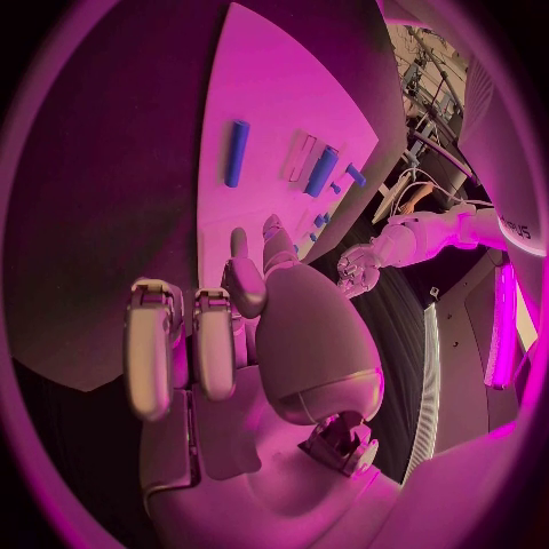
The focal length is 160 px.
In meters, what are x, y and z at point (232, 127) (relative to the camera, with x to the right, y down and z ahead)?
(-0.033, -0.102, 0.108)

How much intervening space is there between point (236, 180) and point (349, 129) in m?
0.211

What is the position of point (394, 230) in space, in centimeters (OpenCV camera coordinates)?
(32.6, -9.2, 32.1)

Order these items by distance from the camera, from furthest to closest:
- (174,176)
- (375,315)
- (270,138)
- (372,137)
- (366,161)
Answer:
1. (375,315)
2. (366,161)
3. (372,137)
4. (270,138)
5. (174,176)

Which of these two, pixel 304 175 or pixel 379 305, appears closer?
pixel 304 175

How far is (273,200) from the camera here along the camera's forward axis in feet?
0.720

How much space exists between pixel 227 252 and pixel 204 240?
0.179ft

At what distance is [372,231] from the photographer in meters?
1.969

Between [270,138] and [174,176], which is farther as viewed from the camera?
[270,138]

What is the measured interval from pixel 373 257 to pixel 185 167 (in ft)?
1.426

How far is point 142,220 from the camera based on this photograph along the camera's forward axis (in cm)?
11.2

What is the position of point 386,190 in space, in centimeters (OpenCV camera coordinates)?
(117.3, -67.9, 121.1)

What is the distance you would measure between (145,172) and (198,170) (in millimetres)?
47

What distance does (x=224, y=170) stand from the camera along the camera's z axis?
0.136 metres

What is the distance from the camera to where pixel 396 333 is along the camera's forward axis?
1280 millimetres

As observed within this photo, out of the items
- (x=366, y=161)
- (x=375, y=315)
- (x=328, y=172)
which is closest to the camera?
(x=328, y=172)

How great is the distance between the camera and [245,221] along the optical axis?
213 mm

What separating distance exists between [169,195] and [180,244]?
59 millimetres

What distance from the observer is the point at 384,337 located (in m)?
1.162

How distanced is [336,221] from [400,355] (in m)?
1.556

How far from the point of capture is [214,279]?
10.58 inches

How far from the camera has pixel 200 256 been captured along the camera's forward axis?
0.664 ft

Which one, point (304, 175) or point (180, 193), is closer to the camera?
point (180, 193)
